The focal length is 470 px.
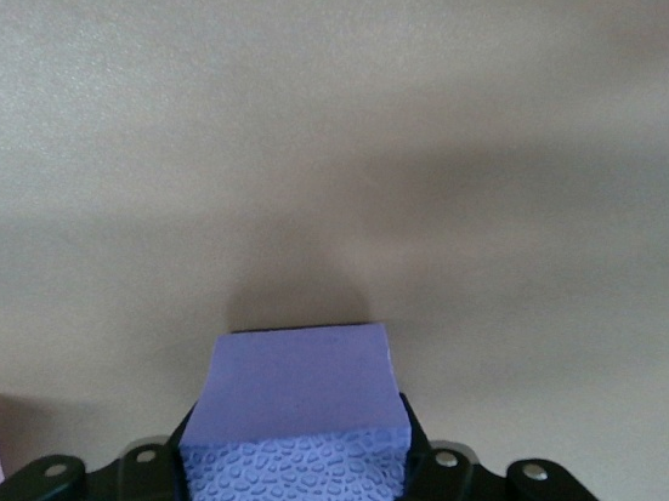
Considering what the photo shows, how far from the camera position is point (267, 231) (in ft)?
0.53

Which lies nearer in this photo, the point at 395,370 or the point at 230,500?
the point at 230,500

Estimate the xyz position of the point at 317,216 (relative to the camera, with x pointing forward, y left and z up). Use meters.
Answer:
(0.162, 0.006, 0.012)

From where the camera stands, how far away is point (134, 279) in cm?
16.4

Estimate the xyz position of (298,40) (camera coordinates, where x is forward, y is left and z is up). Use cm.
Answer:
(14.8, 1.2, 6.6)

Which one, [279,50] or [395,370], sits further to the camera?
[395,370]

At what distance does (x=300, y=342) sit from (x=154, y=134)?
0.08 metres

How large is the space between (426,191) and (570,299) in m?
0.07

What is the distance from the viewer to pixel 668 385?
0.19 m

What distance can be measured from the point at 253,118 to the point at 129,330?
0.09 m

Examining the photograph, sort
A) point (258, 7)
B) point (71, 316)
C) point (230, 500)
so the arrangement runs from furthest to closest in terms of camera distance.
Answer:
point (71, 316)
point (258, 7)
point (230, 500)

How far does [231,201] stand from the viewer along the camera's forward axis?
160mm

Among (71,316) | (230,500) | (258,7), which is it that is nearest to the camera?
(230,500)

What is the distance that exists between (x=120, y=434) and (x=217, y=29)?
14.9 cm

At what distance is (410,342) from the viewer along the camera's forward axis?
0.17 meters

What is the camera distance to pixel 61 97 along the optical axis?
0.15 m

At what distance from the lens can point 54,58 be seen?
0.14 m

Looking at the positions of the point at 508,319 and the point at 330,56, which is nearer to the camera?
the point at 330,56

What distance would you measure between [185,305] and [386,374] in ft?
0.25

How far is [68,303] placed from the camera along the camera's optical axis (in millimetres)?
165

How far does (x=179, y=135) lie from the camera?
0.503 ft

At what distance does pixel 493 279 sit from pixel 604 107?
6.9 centimetres

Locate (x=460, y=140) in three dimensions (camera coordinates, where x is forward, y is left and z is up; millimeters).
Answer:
(158, -42, 37)
